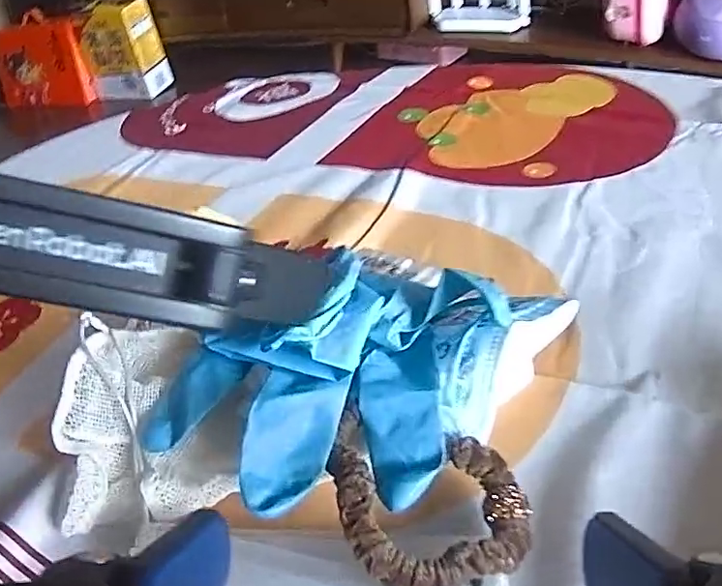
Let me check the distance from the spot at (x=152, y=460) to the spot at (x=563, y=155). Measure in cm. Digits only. 31.4
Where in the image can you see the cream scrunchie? Not in frame.
